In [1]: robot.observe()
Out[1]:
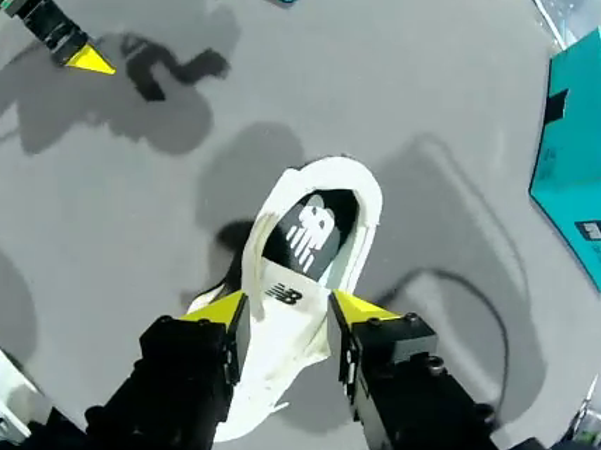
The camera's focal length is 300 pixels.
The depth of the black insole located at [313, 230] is 9.7 in.
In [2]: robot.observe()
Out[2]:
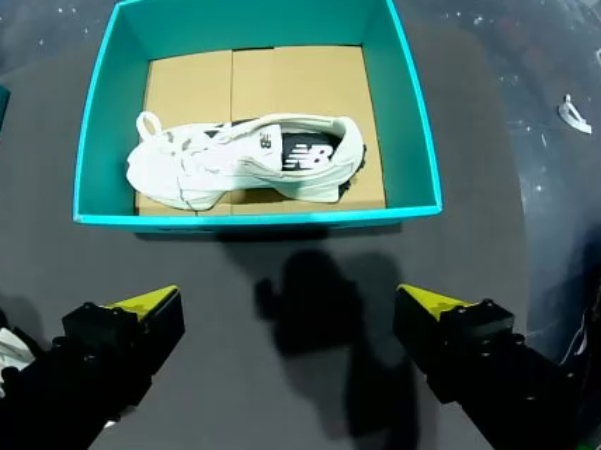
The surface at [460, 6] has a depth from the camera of 17.9 in.
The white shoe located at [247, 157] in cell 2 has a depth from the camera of 11.1 in.
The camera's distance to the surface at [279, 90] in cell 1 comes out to 11.1 in.
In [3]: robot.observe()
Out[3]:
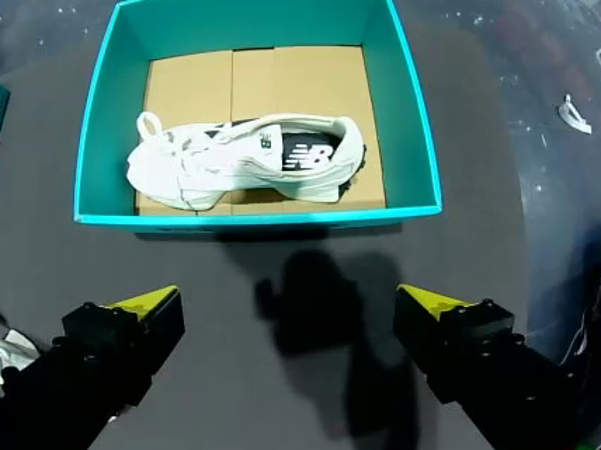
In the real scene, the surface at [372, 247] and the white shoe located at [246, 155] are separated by 8.5 in, point to point.
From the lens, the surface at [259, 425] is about 14.4 in away.
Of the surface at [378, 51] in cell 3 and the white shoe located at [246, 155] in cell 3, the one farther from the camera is the surface at [378, 51] in cell 3.
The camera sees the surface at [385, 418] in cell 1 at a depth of 2.3 in.
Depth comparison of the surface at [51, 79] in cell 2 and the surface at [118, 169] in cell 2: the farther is the surface at [51, 79] in cell 2.
